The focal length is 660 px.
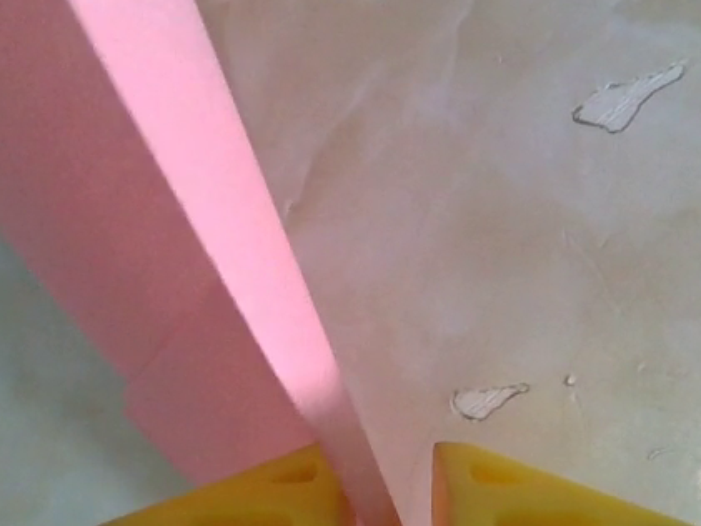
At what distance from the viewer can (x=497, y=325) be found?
0.11 m

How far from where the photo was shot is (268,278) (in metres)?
0.12

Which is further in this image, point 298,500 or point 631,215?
point 631,215

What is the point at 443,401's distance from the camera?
111 millimetres

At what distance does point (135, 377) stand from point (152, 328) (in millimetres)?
11

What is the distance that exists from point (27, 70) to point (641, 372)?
0.12 meters

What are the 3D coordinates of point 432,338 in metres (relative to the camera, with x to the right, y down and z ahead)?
(0.014, 0.013, 0.110)

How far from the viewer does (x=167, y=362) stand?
0.405 feet

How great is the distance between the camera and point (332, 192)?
0.367ft

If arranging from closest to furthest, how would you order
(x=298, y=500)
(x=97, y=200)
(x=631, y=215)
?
(x=298, y=500), (x=631, y=215), (x=97, y=200)

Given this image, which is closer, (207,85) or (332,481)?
(332,481)

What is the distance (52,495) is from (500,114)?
11.4 centimetres

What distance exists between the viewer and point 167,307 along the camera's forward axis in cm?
12.1

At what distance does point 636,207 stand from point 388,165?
0.04 m

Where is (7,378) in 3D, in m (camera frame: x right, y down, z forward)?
(-0.068, 0.023, 0.135)

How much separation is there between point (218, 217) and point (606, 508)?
7.6cm

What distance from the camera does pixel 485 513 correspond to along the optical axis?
2.78 inches

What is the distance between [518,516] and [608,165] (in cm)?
5.5

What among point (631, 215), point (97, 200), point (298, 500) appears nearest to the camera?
point (298, 500)

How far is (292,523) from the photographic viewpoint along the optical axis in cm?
7.1

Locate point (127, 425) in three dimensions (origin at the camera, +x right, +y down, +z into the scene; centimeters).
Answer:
(-4.2, 3.1, 12.9)

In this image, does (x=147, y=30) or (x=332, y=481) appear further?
(x=147, y=30)

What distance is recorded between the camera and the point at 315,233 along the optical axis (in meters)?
0.11
